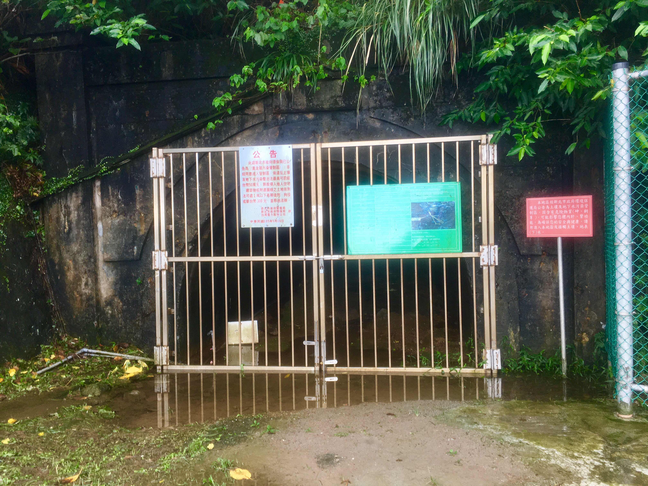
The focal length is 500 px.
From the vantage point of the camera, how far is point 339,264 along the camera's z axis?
931 centimetres

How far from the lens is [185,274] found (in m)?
5.39

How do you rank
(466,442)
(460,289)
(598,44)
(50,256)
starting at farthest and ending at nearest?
(50,256) → (460,289) → (598,44) → (466,442)

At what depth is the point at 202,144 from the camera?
5.36 m

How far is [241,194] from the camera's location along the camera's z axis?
4.96 m

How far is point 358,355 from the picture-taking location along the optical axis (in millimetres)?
6062

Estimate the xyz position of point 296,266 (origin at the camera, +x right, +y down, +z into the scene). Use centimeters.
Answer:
(-49, 41, 890)

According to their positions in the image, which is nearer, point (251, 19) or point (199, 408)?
point (199, 408)

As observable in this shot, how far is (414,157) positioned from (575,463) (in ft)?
9.04

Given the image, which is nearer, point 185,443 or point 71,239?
point 185,443

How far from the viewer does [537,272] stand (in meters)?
5.00

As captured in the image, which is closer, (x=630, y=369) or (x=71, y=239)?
(x=630, y=369)

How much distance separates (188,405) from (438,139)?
10.6 feet

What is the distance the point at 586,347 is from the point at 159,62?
17.4 ft

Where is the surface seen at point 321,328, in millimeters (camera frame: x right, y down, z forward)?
(-20, 835, 4863)

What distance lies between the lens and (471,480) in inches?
109

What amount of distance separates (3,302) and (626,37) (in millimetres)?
6535

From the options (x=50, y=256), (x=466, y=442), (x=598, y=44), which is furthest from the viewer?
(x=50, y=256)

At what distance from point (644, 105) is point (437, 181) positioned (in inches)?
72.8

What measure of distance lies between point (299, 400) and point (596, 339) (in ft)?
9.53

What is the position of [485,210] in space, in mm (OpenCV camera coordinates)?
(1510, -303, 4633)

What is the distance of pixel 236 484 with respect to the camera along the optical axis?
274 cm

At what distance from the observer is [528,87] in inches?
187
